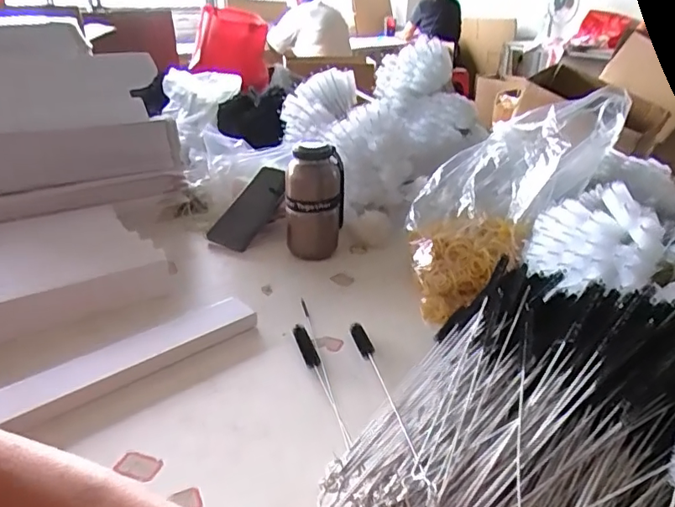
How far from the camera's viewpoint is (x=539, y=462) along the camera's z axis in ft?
1.190

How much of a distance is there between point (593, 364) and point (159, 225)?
0.670 m

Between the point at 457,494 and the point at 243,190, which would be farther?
the point at 243,190

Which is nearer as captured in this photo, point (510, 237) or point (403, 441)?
point (403, 441)

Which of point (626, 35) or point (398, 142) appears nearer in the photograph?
point (398, 142)

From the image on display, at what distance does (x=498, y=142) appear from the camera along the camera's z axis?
680mm

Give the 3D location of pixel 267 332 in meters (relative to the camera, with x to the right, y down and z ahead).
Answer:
(-0.078, 0.089, 0.605)

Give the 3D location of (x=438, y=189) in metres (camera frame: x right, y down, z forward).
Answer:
(0.136, -0.086, 0.726)

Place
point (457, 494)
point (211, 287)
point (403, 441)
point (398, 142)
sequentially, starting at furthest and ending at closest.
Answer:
point (398, 142)
point (211, 287)
point (403, 441)
point (457, 494)

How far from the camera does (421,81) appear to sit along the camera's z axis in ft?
2.814

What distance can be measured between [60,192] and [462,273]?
1.878 ft

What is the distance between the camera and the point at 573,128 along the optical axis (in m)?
0.625

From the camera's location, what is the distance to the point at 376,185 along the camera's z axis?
79.2 centimetres

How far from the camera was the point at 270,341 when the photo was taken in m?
0.590

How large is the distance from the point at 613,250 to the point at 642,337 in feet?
0.408

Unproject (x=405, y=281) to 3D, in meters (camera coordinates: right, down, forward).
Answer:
(0.085, 0.035, 0.679)

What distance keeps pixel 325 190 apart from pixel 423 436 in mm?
407

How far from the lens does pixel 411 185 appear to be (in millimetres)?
822

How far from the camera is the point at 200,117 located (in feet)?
3.491

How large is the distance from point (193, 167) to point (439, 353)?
23.35 inches

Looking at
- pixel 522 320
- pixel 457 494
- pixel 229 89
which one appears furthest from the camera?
pixel 229 89

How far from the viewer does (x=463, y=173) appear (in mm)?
713

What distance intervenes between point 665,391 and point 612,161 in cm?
57.3
